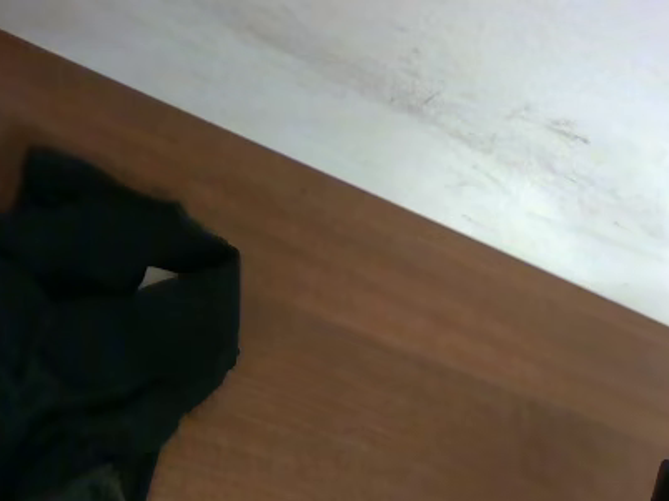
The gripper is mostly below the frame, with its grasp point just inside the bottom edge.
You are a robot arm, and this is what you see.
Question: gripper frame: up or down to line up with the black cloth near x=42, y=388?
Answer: down

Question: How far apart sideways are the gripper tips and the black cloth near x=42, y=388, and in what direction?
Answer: 21.5 centimeters left

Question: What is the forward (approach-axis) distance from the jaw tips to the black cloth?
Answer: 20.2 centimeters

